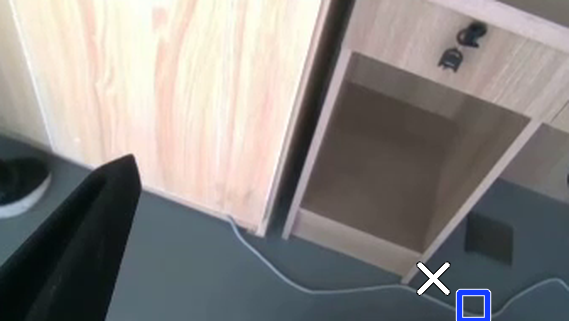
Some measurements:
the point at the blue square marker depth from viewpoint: 116.6 centimetres
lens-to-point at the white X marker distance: 119.0 centimetres
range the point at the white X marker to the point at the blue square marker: 10.4 centimetres
